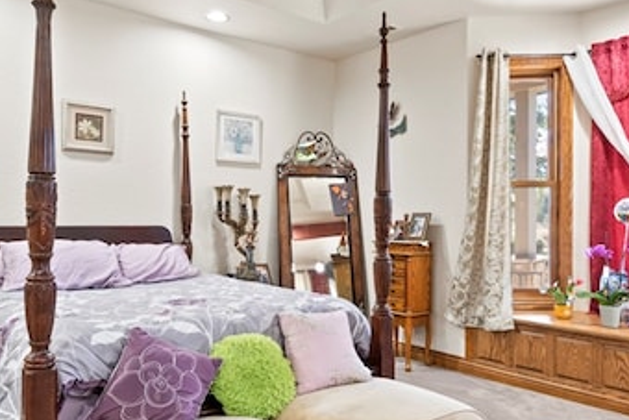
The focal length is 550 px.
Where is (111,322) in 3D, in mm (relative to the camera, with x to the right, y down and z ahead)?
(-805, 451, 2205)

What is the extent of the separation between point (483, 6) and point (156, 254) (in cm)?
296

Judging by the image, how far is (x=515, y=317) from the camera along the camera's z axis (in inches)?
157

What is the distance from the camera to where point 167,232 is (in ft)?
14.2

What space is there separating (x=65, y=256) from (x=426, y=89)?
301cm

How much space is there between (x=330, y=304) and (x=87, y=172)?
7.42ft

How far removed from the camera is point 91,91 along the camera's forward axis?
13.4 feet

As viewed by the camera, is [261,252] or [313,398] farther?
[261,252]

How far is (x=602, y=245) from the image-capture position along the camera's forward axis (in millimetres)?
3990

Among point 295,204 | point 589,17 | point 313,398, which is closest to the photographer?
point 313,398

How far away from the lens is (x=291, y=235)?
4891 mm

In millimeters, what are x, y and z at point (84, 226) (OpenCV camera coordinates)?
(-1647, 123, 3994)

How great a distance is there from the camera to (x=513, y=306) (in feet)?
13.8

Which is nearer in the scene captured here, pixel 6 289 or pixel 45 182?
pixel 45 182

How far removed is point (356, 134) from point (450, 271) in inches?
65.7

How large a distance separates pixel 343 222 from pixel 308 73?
149 cm

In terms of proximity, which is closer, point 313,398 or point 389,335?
point 313,398

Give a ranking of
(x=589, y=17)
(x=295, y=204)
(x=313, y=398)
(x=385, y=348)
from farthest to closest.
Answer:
(x=295, y=204), (x=589, y=17), (x=385, y=348), (x=313, y=398)

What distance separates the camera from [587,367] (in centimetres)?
352

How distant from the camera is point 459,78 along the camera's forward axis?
434cm

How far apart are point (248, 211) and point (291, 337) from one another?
2.29m

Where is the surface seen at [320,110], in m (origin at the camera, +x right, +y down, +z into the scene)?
(0.07, -0.97, 5.43)

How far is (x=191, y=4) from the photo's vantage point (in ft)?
13.3
